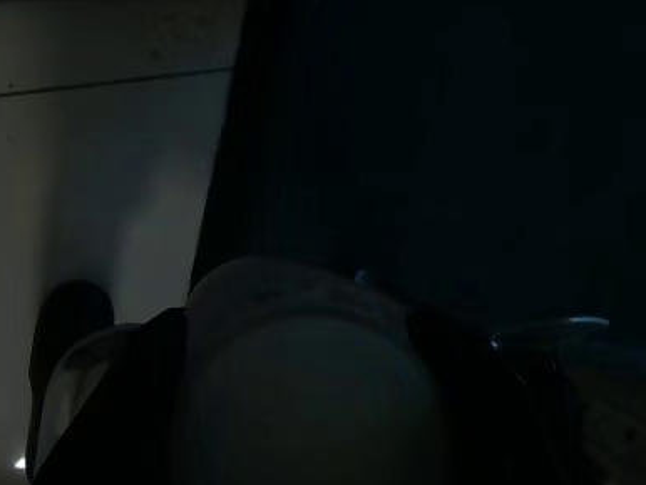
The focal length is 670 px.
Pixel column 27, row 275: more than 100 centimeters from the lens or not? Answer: No.
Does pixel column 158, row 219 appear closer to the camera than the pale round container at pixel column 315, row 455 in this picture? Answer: No.
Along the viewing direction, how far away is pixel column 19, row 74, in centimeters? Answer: 54.5 centimeters.
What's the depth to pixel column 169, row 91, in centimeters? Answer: 60.2 centimeters.
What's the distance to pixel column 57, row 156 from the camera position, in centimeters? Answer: 56.3 centimeters.
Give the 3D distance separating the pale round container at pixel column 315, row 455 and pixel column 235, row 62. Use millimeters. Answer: 589 millimeters.
